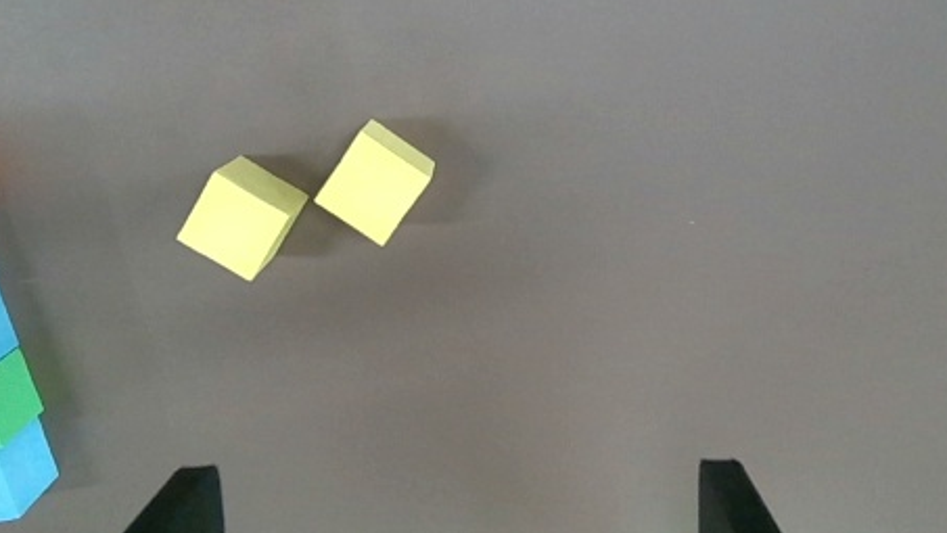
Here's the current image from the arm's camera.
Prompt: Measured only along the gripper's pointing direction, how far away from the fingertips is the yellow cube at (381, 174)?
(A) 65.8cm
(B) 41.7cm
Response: B

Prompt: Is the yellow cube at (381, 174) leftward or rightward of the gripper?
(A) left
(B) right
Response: A

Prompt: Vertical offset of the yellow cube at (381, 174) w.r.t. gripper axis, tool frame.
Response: 1.8cm up

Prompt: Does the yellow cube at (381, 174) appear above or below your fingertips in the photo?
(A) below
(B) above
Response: B

